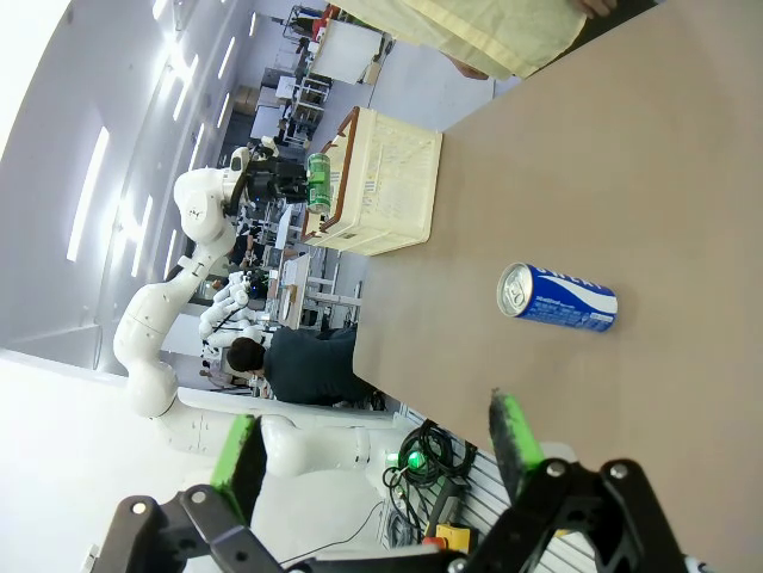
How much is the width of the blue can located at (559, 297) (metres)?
0.050
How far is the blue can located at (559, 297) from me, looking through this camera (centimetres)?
38.8
